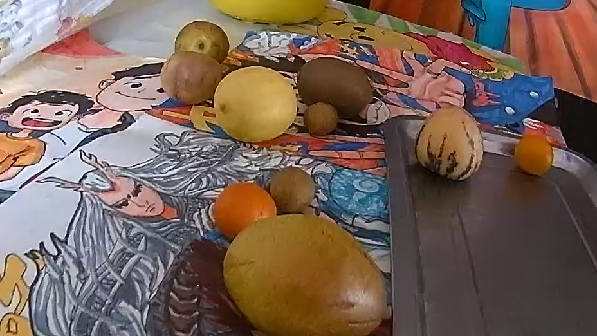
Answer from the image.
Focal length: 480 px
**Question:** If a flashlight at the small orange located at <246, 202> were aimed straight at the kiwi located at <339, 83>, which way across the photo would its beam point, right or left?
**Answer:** right

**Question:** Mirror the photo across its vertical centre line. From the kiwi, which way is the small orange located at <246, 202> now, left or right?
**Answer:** right

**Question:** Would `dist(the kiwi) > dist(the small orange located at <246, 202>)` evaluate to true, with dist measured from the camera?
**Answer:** yes

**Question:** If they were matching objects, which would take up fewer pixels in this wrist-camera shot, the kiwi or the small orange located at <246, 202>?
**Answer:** the kiwi

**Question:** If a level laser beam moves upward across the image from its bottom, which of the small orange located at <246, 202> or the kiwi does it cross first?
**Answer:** the small orange

